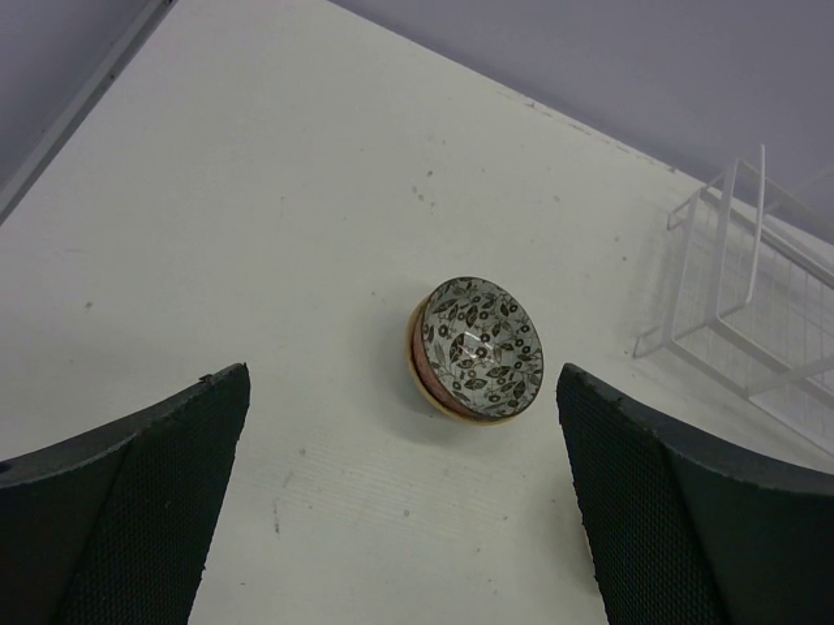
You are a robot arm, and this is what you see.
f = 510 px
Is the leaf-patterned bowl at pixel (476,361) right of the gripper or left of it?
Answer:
right
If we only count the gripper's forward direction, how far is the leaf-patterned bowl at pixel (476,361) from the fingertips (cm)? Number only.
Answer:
18.6
